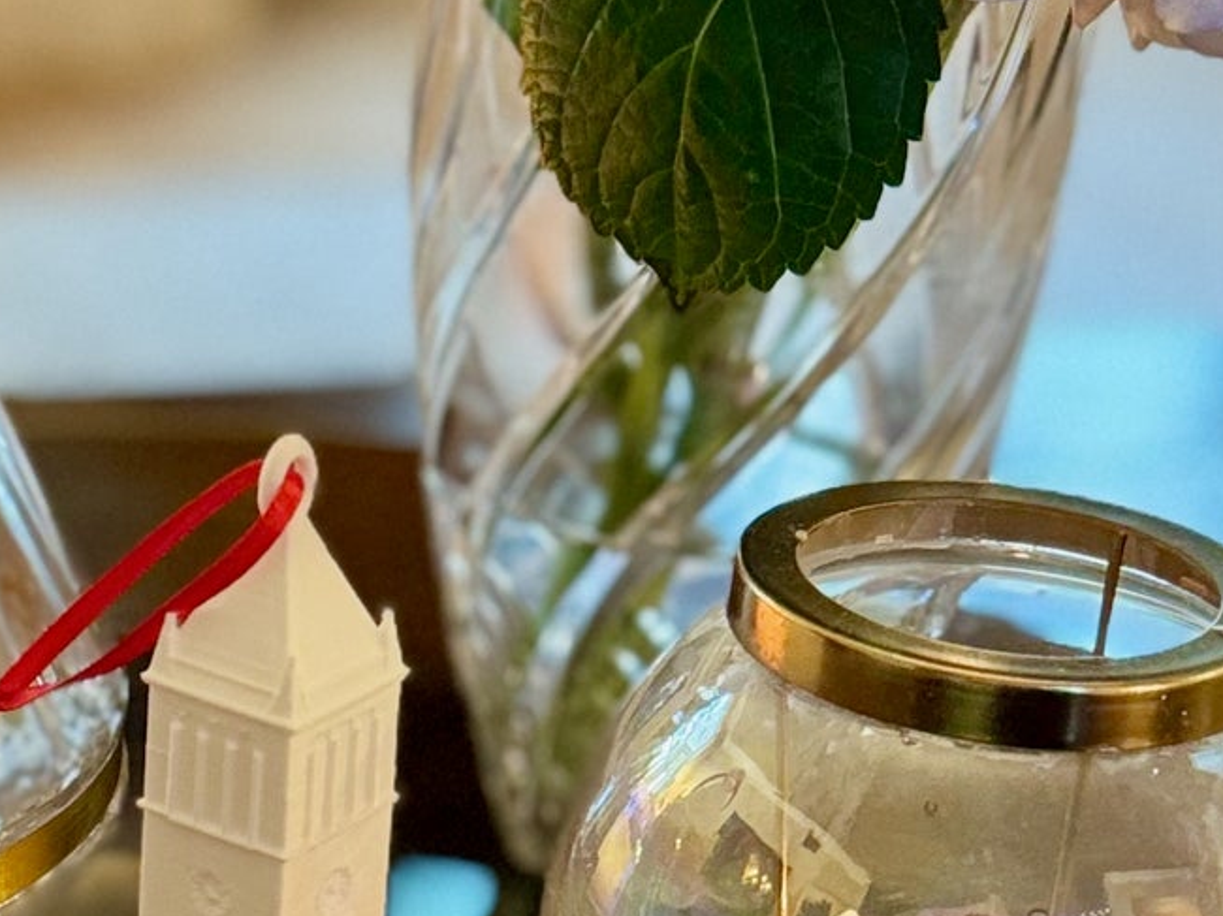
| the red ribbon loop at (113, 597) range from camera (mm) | 752 |
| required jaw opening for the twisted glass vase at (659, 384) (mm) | 101 |
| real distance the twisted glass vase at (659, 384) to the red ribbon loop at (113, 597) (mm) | 142 |
